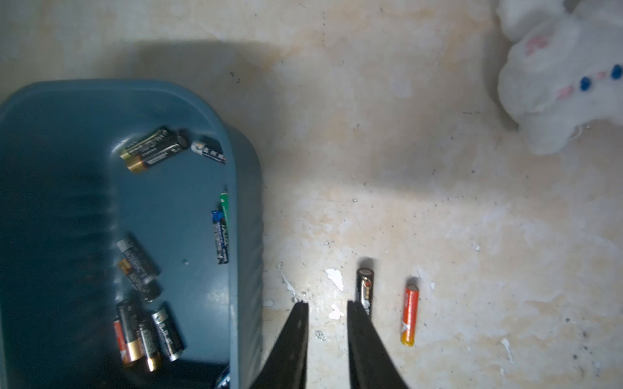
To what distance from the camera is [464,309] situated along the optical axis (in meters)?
0.172

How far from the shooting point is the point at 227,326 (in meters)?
0.192

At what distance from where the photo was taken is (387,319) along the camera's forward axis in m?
0.179

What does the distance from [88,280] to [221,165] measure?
13.8 cm

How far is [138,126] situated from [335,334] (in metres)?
0.230

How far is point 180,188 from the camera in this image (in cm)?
18.7

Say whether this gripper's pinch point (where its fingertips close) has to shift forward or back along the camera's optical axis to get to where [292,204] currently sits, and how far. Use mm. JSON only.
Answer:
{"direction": "forward", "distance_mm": 87}

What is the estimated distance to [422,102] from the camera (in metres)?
0.166

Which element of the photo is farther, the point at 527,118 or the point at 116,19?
the point at 116,19

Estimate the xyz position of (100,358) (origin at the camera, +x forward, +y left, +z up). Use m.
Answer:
(0.186, 0.185, -0.134)

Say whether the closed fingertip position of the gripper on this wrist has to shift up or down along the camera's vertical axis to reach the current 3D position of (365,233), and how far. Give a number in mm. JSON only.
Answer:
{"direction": "up", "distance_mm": 19}

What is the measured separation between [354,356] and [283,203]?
0.405 feet

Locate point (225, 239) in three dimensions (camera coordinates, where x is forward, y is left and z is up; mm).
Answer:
(183, 77, -38)

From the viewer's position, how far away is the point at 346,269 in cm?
18.0

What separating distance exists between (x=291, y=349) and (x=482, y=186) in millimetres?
173

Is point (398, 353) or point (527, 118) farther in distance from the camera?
point (398, 353)

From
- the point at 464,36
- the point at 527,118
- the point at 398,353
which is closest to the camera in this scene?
the point at 527,118

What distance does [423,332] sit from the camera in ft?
0.580

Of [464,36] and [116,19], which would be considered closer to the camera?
[464,36]

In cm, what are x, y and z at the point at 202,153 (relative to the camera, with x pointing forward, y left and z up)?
(17.5, 9.2, 2.8)

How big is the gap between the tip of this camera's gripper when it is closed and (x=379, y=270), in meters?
0.095

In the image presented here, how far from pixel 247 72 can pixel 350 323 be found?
18.1 centimetres

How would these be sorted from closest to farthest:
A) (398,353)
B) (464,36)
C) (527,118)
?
1. (527,118)
2. (464,36)
3. (398,353)

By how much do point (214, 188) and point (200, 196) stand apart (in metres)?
0.015

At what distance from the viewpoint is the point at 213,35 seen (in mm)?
178

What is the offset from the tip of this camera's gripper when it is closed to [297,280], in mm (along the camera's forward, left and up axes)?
(90, 21, -20)

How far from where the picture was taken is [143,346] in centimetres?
18.9
